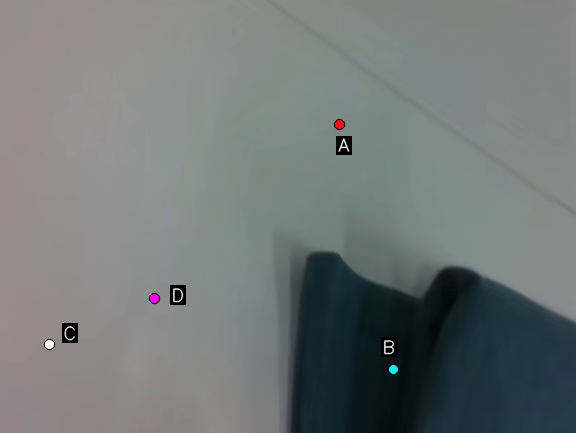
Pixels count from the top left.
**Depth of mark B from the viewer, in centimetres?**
25.4 centimetres

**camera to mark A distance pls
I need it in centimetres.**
30.7 centimetres

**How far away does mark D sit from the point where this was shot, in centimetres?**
20.8 centimetres

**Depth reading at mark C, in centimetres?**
18.2 centimetres

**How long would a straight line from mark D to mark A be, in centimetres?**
14.2 centimetres

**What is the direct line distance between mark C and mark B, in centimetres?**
13.7 centimetres

